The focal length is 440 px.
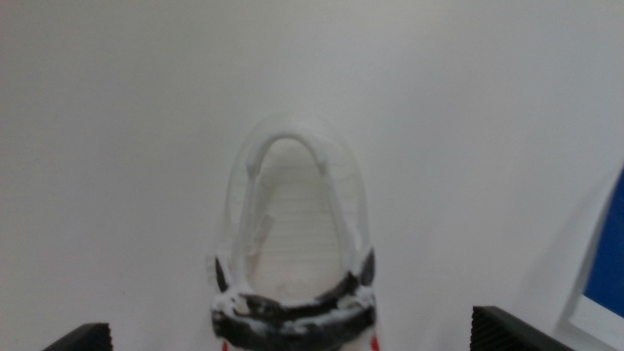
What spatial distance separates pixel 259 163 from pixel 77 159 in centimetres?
7.2

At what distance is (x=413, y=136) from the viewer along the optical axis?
159mm

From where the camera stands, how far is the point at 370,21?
0.160 m

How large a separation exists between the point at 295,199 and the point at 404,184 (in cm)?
4.0

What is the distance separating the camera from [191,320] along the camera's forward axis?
0.165m

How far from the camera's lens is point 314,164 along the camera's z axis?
0.160 meters

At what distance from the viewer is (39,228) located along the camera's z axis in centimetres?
17.2

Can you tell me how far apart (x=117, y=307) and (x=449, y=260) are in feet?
0.411

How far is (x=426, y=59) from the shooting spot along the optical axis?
15.8 centimetres

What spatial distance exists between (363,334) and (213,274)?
2.32 inches

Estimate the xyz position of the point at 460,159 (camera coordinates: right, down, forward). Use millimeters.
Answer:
(52, -7, 159)

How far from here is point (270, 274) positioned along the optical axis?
0.535 feet

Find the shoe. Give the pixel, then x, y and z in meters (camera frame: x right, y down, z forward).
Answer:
(292, 243), at (-0.009, 0.024, 0.162)

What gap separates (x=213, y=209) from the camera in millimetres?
163

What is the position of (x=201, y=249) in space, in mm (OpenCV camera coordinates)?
(-43, 27, 164)
